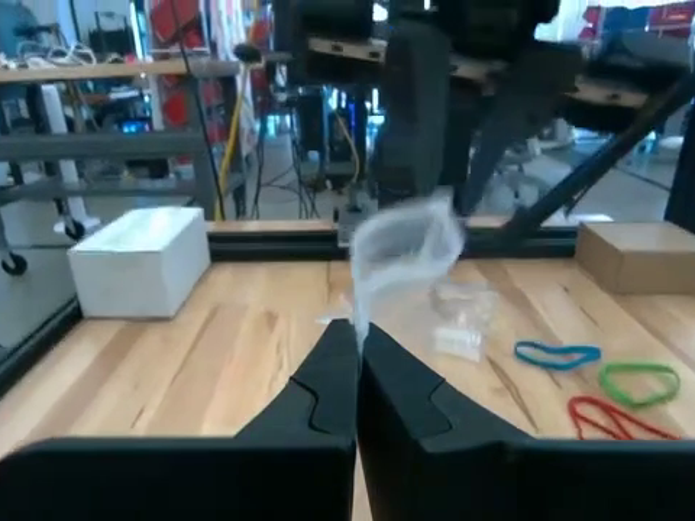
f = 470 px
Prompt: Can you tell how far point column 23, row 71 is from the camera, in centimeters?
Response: 196.8 centimeters.

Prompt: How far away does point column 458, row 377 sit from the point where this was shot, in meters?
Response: 0.405 meters, roughly.

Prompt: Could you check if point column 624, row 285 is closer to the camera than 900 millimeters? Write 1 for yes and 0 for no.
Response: 1

